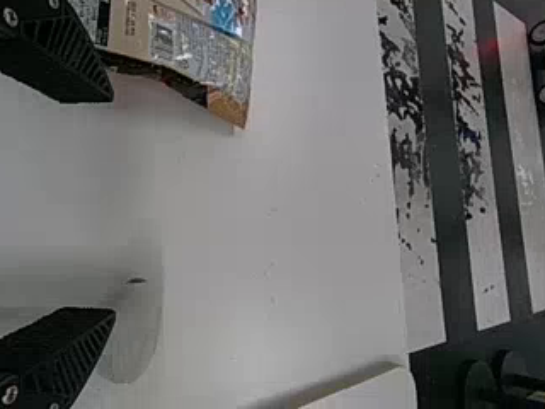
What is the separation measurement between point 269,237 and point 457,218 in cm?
199.4

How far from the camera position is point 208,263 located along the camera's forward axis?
13.70 inches

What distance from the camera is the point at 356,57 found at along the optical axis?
524mm

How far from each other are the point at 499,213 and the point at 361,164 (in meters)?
2.338

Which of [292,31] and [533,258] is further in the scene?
[533,258]

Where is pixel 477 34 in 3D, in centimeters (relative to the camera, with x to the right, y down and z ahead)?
(138.9, -115.3, 257.8)

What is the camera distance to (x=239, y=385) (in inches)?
13.84

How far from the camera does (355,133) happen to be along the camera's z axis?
50.0 cm

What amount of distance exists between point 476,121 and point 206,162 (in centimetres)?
248.3

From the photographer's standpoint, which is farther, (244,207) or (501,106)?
(501,106)

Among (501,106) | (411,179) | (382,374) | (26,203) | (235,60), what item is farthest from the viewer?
(501,106)

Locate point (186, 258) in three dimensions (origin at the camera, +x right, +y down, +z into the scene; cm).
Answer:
(-7.9, 4.9, 33.5)

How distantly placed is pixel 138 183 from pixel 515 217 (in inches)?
111.50

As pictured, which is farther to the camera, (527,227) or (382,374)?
(527,227)

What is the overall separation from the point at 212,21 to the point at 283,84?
126 mm

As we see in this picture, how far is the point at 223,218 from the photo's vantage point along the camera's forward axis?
0.363 meters

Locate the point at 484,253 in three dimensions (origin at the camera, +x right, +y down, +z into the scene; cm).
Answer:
(124.6, 28.7, 225.2)

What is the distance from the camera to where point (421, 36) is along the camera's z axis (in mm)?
2126

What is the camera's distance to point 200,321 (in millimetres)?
335

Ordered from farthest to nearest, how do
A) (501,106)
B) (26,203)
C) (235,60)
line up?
(501,106), (235,60), (26,203)

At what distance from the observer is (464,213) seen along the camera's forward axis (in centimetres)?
216.4

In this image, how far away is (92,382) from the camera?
10.90 inches

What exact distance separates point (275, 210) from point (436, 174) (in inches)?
73.49
